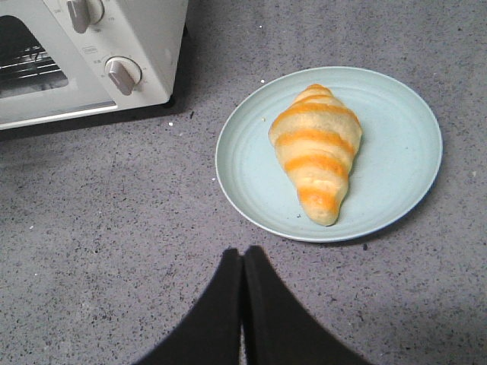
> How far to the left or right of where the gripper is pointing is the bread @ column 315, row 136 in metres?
Right: 0.062 meters
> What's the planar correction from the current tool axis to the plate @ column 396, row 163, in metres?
Right: 0.137 meters; down: 0.038 meters
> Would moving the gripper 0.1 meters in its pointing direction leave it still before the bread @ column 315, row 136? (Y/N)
Y
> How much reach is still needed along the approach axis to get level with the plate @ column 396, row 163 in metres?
About 0.217 meters
